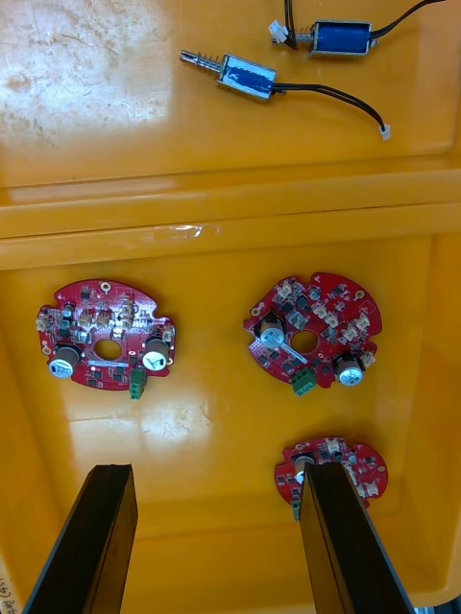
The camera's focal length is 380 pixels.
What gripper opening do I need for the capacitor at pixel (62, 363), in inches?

around 0.6 in

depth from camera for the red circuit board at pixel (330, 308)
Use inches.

around 9.9 in

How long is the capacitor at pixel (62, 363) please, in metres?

around 0.020 m

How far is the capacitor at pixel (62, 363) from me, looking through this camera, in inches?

around 9.6 in

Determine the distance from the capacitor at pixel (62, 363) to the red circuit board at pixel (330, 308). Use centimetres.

around 18.0 cm

